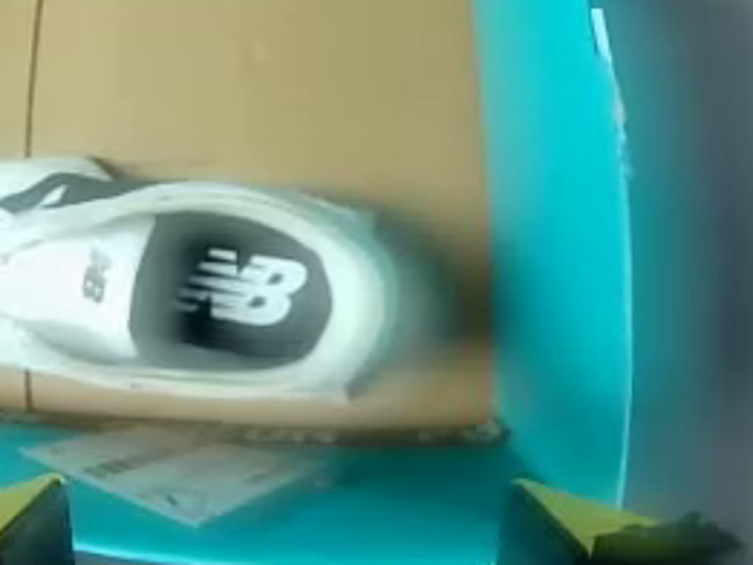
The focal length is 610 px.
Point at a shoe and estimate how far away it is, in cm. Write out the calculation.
Position in the image: (188, 289)
Opposite edges: (127, 390), (160, 183)
Span in pixels = √((160 − 127)² + (390 − 183)²) = 210 px
Real span ≈ 8.2 cm
Depth = focal length × real span / span in pixels = 610 × 8.2 / 210 = 23.8 cm
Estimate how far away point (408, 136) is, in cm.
29.8
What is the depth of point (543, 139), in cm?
20.7
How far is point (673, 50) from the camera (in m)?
0.288
